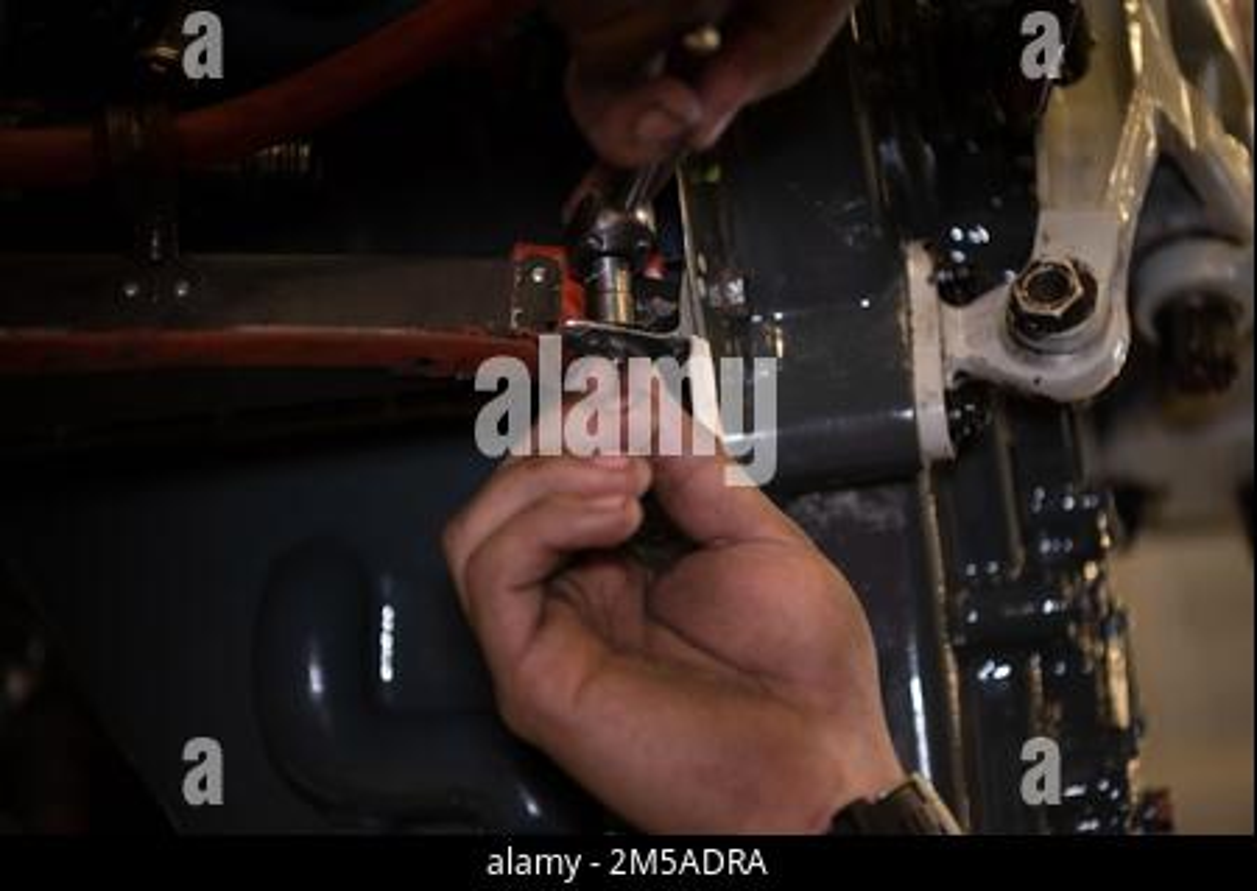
From this photo, how wide is the bolt at [1051, 300]?
[A] 2.3 centimetres [B] 3.6 centimetres
A
